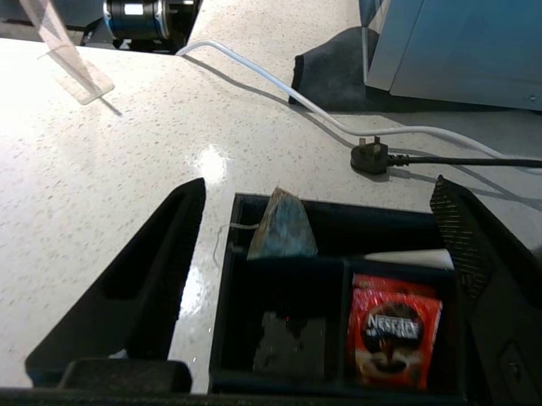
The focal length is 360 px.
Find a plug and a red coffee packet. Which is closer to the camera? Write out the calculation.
Plug: pixel (369, 154), depth ≈ 37.9 cm
Red coffee packet: pixel (364, 281), depth ≈ 26.3 cm
Compare the depths: 26.3 < 37.9
Closer to the camera: red coffee packet
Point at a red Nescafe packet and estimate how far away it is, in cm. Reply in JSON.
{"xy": [394, 320], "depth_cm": 26.1}
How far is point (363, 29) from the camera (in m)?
0.475
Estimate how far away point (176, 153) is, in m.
0.377
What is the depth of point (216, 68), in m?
0.440
